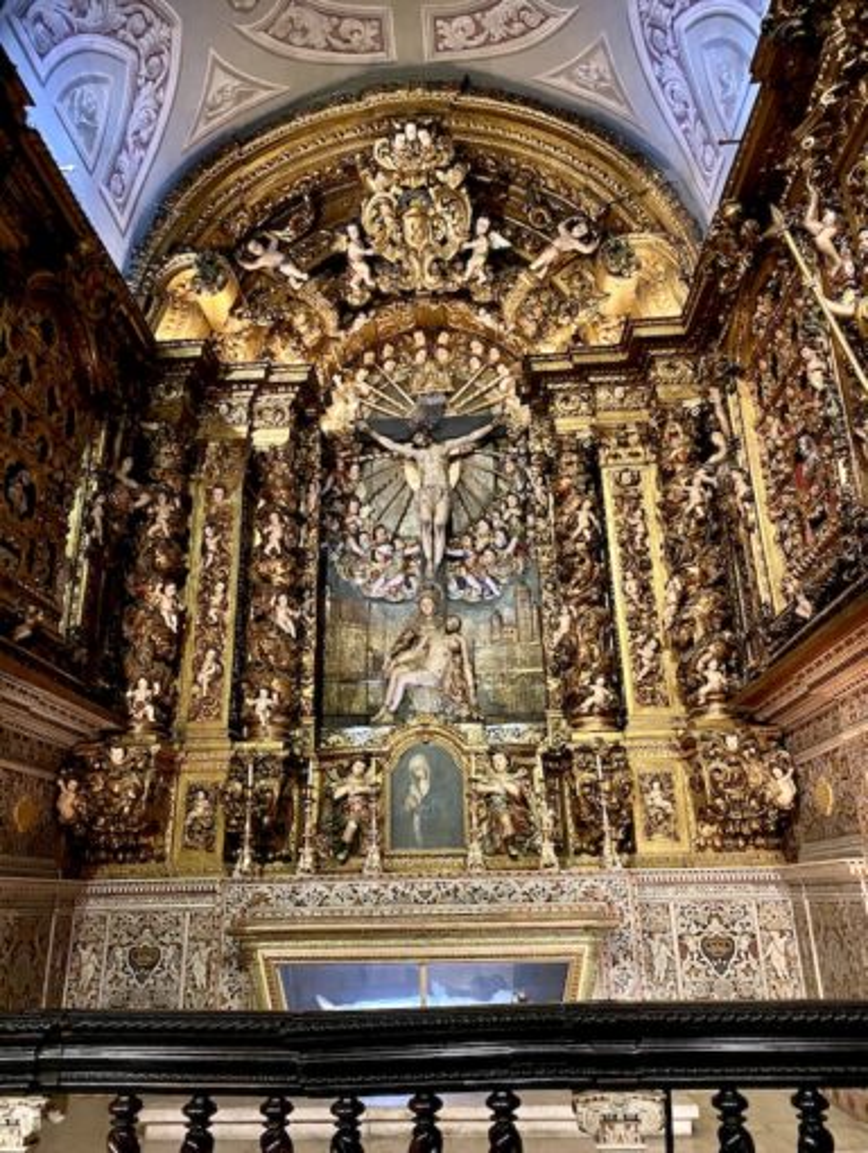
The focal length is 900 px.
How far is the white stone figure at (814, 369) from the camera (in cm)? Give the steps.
Edges: (809, 346), (819, 393)
Physical size ~ 35.1 cm
Apparent size = sqrt((819 - 809)**2 + (393 - 346)**2) = 48 px
Depth = focal length * physical size / apparent size = 900 * 35.1 / 48 = 658.1 cm
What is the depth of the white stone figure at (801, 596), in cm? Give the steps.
Edges: (789, 576), (809, 620)
Physical size ~ 36.8 cm
Apparent size = sqrt((809 - 789)**2 + (620 - 576)**2) = 48 px
Depth = focal length * physical size / apparent size = 900 * 36.8 / 48 = 690.0 cm
